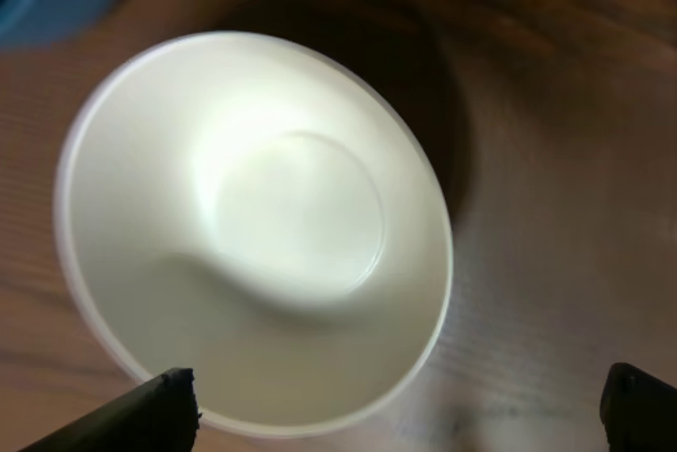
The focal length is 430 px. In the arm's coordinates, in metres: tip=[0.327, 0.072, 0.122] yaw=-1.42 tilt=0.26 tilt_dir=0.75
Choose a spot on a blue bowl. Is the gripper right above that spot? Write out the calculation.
Blue bowl: at (9, 24)
Spot straight below the gripper: (419, 257)
Offset right in the picture: about -0.152 m
Offset up in the picture: about 0.093 m
Picture right, in the arm's axes = (cos(yaw), sin(yaw)) = (cos(-1.42), sin(-1.42)) = (0.150, -0.989)
Picture up, in the arm's axes = (-sin(yaw), cos(yaw)) = (0.989, 0.150)
Move = offset right * picture right + offset up * picture up = -0.152 * (0.150, -0.989) + 0.093 * (0.989, 0.150) = (0.069, 0.164) m
Goal = tip + move = (0.327, 0.072) + (0.069, 0.164) = (0.396, 0.236) m
Distance to move = sqrt(0.069^2 + 0.164^2) = 0.178 m
Lined up (within 0.02 m)? 0.178 >= 0.02, so no
